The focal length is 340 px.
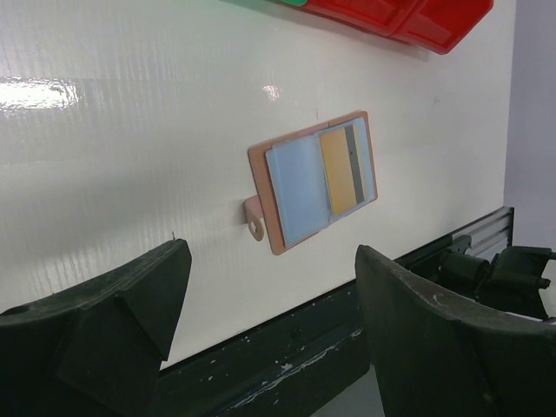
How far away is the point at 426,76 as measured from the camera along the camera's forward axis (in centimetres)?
44.1

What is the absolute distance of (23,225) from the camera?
0.671ft

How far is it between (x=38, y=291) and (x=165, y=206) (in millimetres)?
96

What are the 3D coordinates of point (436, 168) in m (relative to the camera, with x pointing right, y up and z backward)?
(0.233, 0.063, -0.491)

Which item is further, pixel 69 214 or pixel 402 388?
pixel 69 214

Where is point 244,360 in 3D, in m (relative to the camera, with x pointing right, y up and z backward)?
(-0.031, -0.140, -0.320)

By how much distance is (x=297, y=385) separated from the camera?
36.8 cm

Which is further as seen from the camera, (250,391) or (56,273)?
(250,391)

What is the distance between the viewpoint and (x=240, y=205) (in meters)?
0.294

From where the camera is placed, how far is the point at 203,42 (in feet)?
0.835

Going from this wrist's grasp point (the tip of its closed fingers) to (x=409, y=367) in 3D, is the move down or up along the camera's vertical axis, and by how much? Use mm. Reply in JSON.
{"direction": "down", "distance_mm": 22}

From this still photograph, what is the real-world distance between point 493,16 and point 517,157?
10.97 inches

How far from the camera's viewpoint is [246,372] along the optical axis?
1.059ft

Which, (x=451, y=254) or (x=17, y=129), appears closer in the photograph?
(x=17, y=129)

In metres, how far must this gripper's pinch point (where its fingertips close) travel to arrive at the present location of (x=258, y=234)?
0.133

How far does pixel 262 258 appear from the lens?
1.039ft

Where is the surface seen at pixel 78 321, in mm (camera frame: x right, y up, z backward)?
(-41, -23, -71)

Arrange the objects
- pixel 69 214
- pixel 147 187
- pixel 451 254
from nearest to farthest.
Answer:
pixel 69 214 → pixel 147 187 → pixel 451 254

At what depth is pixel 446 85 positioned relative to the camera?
475mm

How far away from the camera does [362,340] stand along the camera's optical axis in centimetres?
43.0

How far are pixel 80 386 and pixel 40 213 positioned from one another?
0.175 meters

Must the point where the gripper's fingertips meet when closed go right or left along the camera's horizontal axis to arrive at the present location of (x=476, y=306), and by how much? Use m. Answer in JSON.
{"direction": "right", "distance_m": 0.053}

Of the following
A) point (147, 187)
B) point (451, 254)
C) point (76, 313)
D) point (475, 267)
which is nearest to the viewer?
point (76, 313)

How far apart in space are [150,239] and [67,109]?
0.331ft

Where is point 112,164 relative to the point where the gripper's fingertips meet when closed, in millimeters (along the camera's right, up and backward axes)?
(-106, 48, -80)

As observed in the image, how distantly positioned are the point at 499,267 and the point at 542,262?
0.048 metres

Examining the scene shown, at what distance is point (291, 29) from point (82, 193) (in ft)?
0.723
